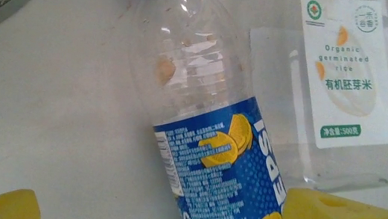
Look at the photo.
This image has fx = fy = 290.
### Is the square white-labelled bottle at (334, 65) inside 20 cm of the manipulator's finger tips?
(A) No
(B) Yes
(B)

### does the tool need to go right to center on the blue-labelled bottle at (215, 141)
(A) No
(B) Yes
(B)

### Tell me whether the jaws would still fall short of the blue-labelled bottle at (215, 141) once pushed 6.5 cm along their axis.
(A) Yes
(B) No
(B)

